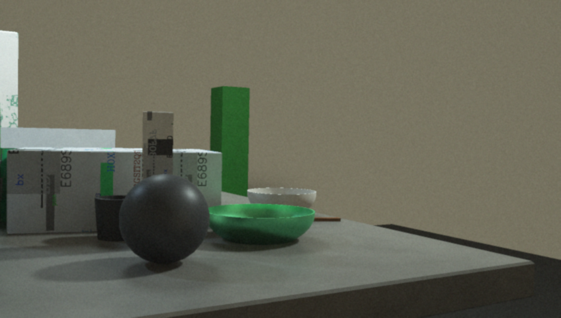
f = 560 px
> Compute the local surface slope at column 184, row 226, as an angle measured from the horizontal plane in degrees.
89 deg.
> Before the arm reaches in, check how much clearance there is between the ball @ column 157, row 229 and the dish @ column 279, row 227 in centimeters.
4.4 cm.
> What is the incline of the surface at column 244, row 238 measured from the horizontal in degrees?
42 deg.
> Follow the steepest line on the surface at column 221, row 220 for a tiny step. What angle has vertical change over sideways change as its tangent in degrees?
80 deg.
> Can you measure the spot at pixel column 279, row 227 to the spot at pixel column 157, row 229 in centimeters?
12.9 cm.
